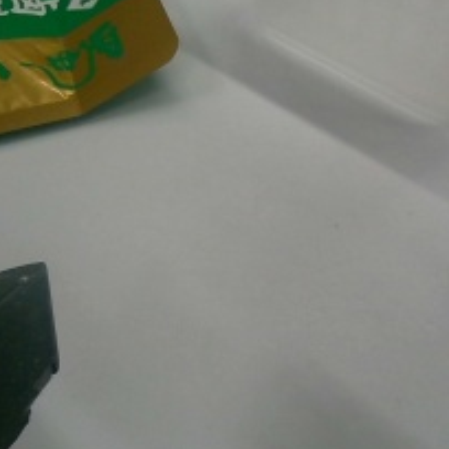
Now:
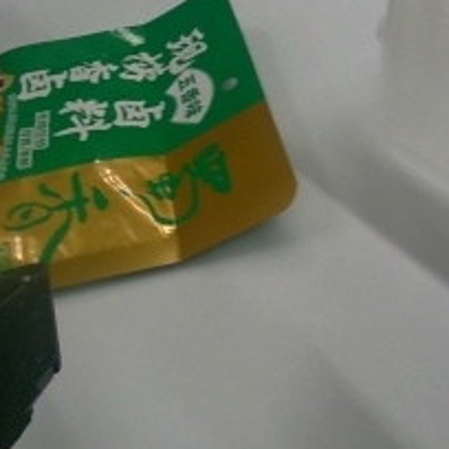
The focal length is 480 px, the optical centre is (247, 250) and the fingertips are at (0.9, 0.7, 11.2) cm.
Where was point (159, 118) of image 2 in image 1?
[55, 8]
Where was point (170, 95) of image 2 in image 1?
out of view
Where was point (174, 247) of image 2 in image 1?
[75, 104]
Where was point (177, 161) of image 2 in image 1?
[74, 40]
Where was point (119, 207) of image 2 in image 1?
[22, 77]
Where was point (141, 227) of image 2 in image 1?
[44, 93]
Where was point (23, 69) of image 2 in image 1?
out of view
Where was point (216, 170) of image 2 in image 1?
[110, 42]
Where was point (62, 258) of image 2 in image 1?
out of view
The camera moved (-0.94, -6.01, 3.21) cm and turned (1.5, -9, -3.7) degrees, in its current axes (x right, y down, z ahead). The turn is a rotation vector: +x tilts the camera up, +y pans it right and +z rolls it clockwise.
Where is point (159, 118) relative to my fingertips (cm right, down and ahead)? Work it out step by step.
In image 1: (55, 8)
Lens distortion: small
Corrected for the turn = (55, 8) rotated by (-1.5, 9, 3.7) degrees = (154, 25)
Disparity in y = 25 - 118 = -93 px
Pixels from centre = 25 - 250 = -225 px
Depth = (focal length · move down - pixels from centre · move ahead) / disparity = (480 · (-6.01) - (-225) · 3.21) / (-93) = (-2884.8 - (-722.25)) / (-93) = -2162.55 / (-93) = 23.3 cm
Right of the camera = (x - centre x) · depth / focal length = (159 - 247) · 23.3 / 480 = -4.3 cm
Down from the camera = (y - centre y) · depth / focal length = (118 - 250) · 23.3 / 480 = -6.4 cm
Offset = (right, down, depth) - fingertips = (-4.3, -6.4, 23.3) - (0.9, 0.7, 11.2) = (-5.2, -7.1, 12.1) cm
Between the fingers? no
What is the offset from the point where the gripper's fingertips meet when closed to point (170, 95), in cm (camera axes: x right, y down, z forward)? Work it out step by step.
In image 1: out of view, so can't triangulate
Estimated depth ≈ 23.4 cm
Right of the camera = (x - centre x) · depth / focal length = (170 - 247) · 23.4 / 480 = -3.8 cm
Down from the camera = (y - centre y) · depth / focal length = (95 - 250) · 23.4 / 480 = -7.6 cm
Offset = (right, down, depth) - fingertips = (-3.8, -7.6, 23.4) - (0.9, 0.7, 11.2) = (-4.7, -8.3, 12.2) cm
Between the fingers? no
